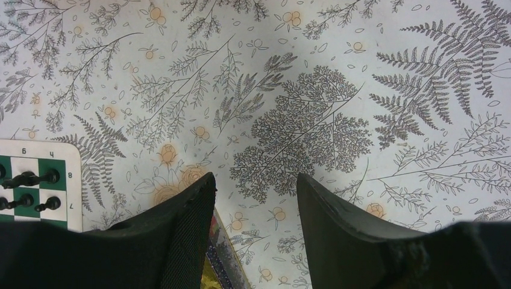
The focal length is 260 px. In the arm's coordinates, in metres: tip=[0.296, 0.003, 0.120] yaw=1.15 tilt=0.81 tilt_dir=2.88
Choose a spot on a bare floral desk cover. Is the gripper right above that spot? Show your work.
Bare floral desk cover: at (256, 90)
Spot straight below the gripper: (276, 156)
Offset right in the picture ≈ -0.021 m
Offset up in the picture ≈ 0.066 m
Picture right, in the arm's axes = (cos(yaw), sin(yaw)) = (cos(1.15), sin(1.15)) = (0.408, 0.913)
Picture up, in the arm's axes = (-sin(yaw), cos(yaw)) = (-0.913, 0.408)
Move = offset right × picture right + offset up × picture up = -0.021 × (0.408, 0.913) + 0.066 × (-0.913, 0.408) = (-0.069, 0.008) m
Goal = tip + move = (0.296, 0.003) + (-0.069, 0.008) = (0.227, 0.011) m
Length of the move = √((-0.069)² + 0.008²) = 0.069 m
Lined up (within 0.02 m)? 0.069 ≥ 0.02, so no
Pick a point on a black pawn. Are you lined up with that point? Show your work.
Black pawn: at (52, 204)
Spot straight below the gripper: (276, 156)
Offset right in the picture ≈ -0.263 m
Offset up in the picture ≈ -0.059 m
Picture right, in the arm's axes = (cos(yaw), sin(yaw)) = (cos(1.15), sin(1.15)) = (0.408, 0.913)
Picture up, in the arm's axes = (-sin(yaw), cos(yaw)) = (-0.913, 0.408)
Move = offset right × picture right + offset up × picture up = -0.263 × (0.408, 0.913) + (-0.059) × (-0.913, 0.408) = (-0.053, -0.264) m
Goal = tip + move = (0.296, 0.003) + (-0.053, -0.264) = (0.243, -0.261) m
Length of the move = √((-0.053)² + (-0.264)²) = 0.269 m
Lined up (within 0.02 m)? 0.269 ≥ 0.02, so no
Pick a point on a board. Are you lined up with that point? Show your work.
Board: at (27, 156)
Spot straight below the gripper: (276, 156)
Offset right in the picture ≈ -0.300 m
Offset up in the picture ≈ -0.003 m
Picture right, in the arm's axes = (cos(yaw), sin(yaw)) = (cos(1.15), sin(1.15)) = (0.408, 0.913)
Picture up, in the arm's axes = (-sin(yaw), cos(yaw)) = (-0.913, 0.408)
Move = offset right × picture right + offset up × picture up = -0.300 × (0.408, 0.913) + (-0.003) × (-0.913, 0.408) = (-0.120, -0.275) m
Goal = tip + move = (0.296, 0.003) + (-0.120, -0.275) = (0.176, -0.272) m
Length of the move = √((-0.120)² + (-0.275)²) = 0.300 m
Lined up (within 0.02 m)? 0.300 ≥ 0.02, so no
